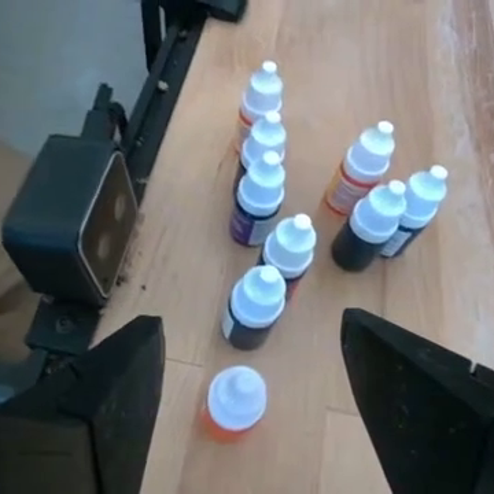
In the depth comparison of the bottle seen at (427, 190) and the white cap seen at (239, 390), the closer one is the white cap.
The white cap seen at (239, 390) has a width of 0.017 metres.
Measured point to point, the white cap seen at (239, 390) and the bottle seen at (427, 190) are 0.105 metres apart.
